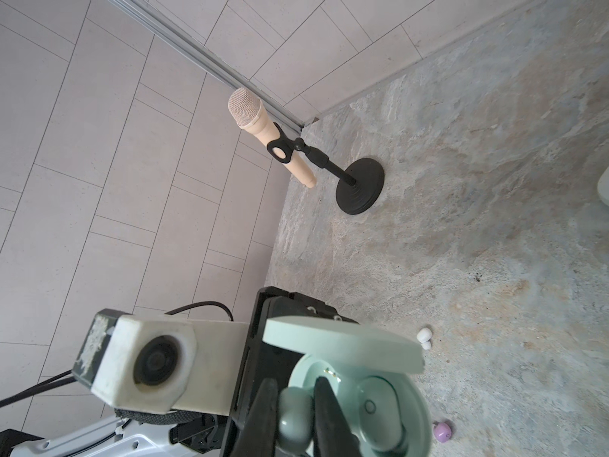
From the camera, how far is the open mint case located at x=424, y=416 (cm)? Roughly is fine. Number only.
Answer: 9
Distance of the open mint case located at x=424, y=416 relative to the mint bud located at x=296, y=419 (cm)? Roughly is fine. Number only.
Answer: 5
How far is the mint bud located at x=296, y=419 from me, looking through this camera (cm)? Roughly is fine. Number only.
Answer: 8
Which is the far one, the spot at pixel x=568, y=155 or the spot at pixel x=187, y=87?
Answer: spot at pixel x=187, y=87
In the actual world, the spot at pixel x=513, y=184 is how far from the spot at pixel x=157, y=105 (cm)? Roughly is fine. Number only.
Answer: 74
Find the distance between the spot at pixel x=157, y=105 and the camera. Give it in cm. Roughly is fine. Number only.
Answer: 64
